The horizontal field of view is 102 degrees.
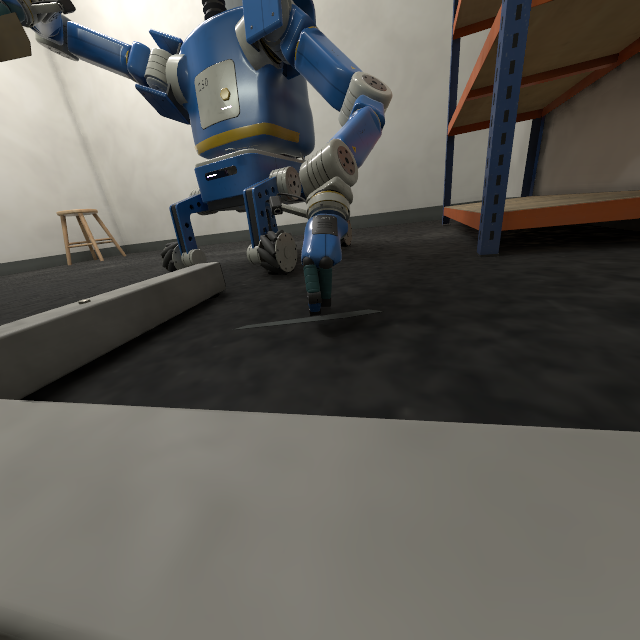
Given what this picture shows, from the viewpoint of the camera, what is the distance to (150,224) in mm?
2836

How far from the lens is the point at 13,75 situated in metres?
2.21

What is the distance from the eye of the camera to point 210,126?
2.540ft

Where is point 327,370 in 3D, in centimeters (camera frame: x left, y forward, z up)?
(-0.7, 25.5, -5.0)

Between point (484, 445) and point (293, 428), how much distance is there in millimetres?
60

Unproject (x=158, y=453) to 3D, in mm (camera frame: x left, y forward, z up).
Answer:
(56, 89, -46)

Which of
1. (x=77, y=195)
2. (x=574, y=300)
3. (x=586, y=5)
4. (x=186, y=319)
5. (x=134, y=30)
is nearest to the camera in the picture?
(x=574, y=300)

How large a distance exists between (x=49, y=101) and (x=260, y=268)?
132.87 inches

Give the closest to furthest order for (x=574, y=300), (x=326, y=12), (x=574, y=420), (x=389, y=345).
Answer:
(x=574, y=420), (x=389, y=345), (x=574, y=300), (x=326, y=12)

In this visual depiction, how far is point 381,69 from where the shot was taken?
1.72 m

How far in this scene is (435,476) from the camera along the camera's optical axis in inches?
2.74

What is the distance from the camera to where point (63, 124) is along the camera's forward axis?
8.288 feet

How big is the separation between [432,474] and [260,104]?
0.93 meters

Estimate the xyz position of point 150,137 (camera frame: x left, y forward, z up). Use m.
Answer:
(1.597, 2.435, 1.720)

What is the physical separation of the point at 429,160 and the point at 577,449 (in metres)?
2.23

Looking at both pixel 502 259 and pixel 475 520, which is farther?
pixel 502 259

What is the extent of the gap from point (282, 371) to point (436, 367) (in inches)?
5.81

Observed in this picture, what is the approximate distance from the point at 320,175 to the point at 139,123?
3.10 metres

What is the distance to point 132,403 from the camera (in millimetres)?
244

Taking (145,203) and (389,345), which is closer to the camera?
(389,345)

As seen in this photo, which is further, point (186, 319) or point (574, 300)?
point (186, 319)

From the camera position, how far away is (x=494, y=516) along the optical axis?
0.195 ft

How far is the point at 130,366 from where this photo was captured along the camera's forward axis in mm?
316
